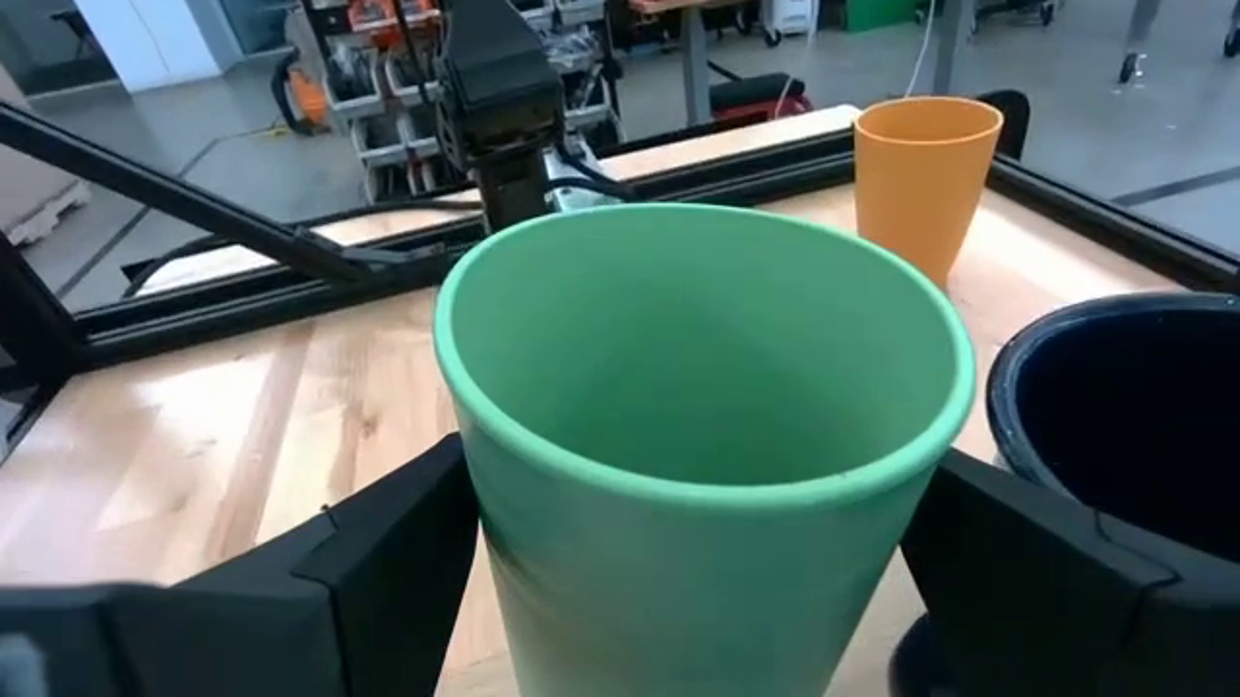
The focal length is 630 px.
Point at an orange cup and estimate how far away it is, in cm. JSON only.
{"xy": [932, 151], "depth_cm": 33.5}
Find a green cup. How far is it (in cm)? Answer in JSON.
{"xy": [708, 361], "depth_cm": 13.5}
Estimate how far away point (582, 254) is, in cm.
12.1
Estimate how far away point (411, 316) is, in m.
0.466
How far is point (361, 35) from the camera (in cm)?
181.9
